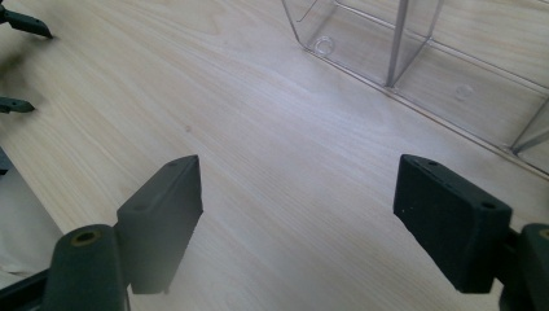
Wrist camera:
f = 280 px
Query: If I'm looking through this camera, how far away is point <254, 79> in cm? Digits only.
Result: 23.4
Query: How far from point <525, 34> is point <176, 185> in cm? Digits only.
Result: 22.7
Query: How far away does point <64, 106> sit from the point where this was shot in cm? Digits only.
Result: 30.6
